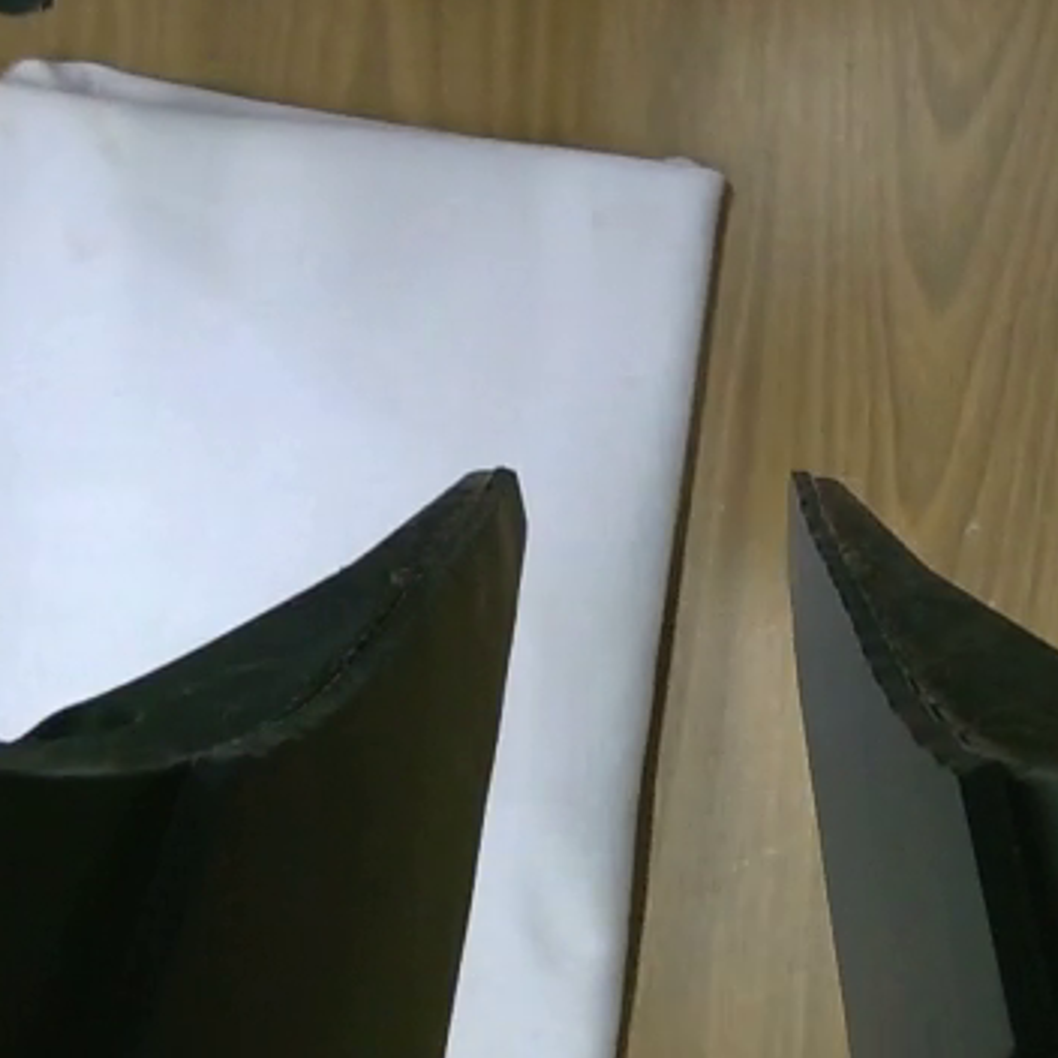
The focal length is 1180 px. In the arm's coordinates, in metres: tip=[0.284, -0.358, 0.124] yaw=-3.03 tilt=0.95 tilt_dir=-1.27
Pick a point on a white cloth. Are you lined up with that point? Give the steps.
White cloth: pixel (190, 335)
Spot straight below the gripper: (796, 457)
Gap right in the image ≈ -0.132 m
Gap up in the image ≈ 0.028 m
Image right, in the arm's axes = (cos(yaw), sin(yaw)) = (cos(-3.03), sin(-3.03)) = (-0.994, -0.111)
Image up, in the arm's axes = (-sin(yaw), cos(yaw)) = (0.111, -0.994)
Move = gap right × image right + gap up × image up = -0.132 × (-0.994, -0.111) + 0.028 × (0.111, -0.994) = (0.134, -0.013) m
Goal = tip + move = (0.284, -0.358) + (0.134, -0.013) = (0.418, -0.371) m
Distance to move = √(0.134² + (-0.013)²) = 0.135 m
Lined up (within 0.02 m)? 0.135 ≥ 0.02, so no
